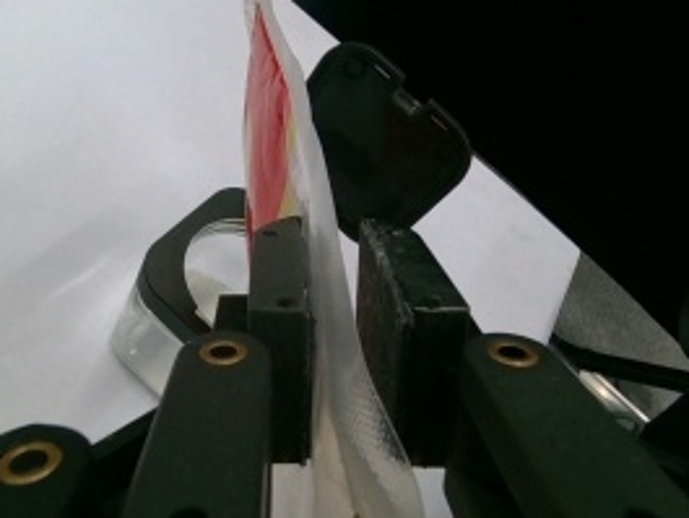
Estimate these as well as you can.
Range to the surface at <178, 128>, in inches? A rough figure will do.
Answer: That's 14 inches.
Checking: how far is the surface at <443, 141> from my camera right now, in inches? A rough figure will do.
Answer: I'd estimate 9 inches.
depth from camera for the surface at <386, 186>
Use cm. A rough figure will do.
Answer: Roughly 23 centimetres from the viewpoint.
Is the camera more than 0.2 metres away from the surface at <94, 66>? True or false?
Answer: True.
